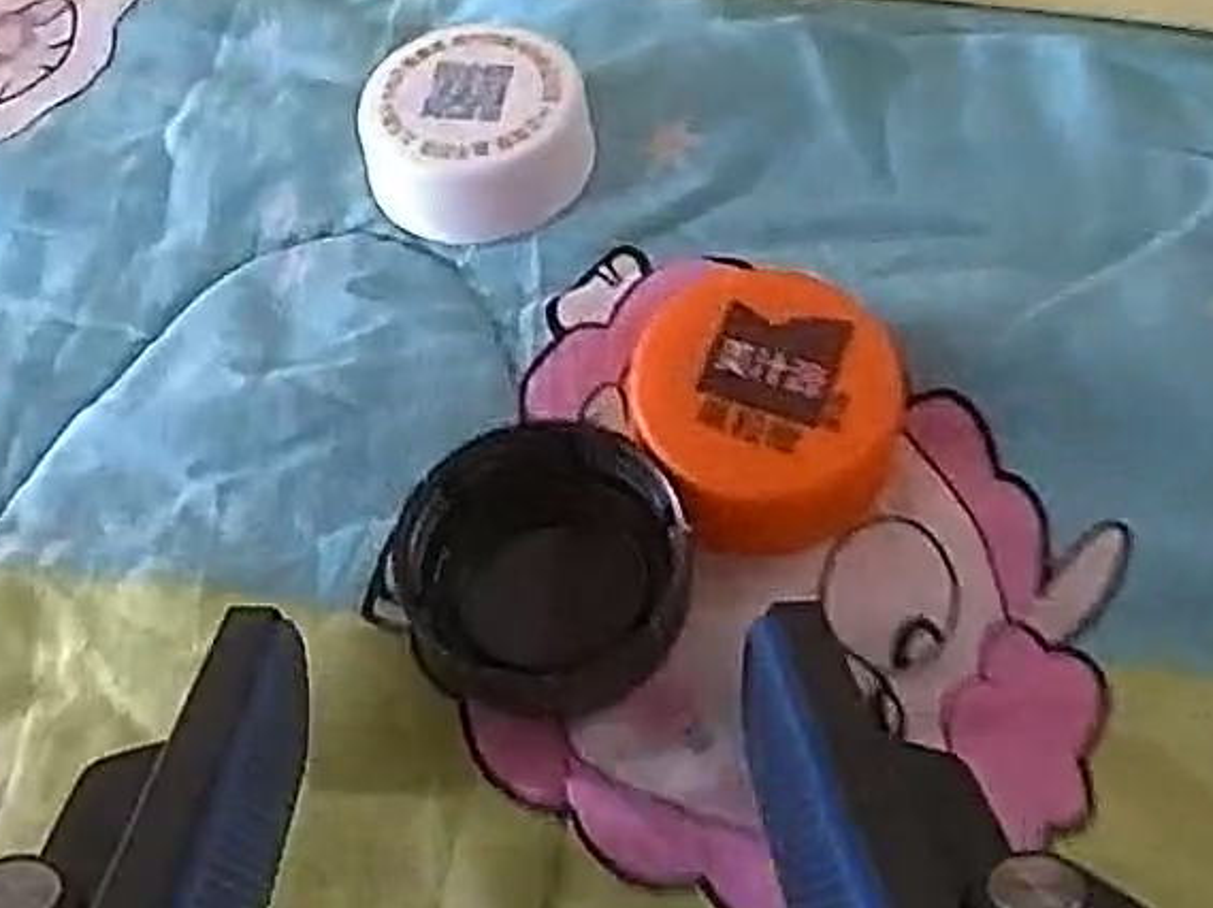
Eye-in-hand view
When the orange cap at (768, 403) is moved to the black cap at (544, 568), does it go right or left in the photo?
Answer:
Left
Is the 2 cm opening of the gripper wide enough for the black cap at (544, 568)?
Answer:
No
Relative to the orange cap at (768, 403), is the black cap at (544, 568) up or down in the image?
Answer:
Down
